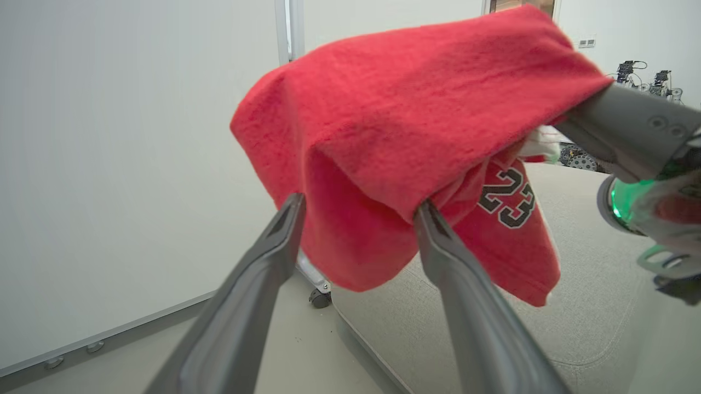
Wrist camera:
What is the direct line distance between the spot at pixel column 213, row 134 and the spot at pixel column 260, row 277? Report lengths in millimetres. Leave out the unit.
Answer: 728
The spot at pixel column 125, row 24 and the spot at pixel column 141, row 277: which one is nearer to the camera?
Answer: spot at pixel column 125, row 24
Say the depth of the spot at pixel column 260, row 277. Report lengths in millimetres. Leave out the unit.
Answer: 71
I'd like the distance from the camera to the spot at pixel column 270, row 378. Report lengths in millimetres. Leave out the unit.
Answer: 620
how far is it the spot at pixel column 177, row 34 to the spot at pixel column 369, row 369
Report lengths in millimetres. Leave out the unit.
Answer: 909
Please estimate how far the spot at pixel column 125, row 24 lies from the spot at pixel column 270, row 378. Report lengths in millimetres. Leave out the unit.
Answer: 847
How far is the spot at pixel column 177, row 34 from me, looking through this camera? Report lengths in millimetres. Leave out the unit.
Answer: 594
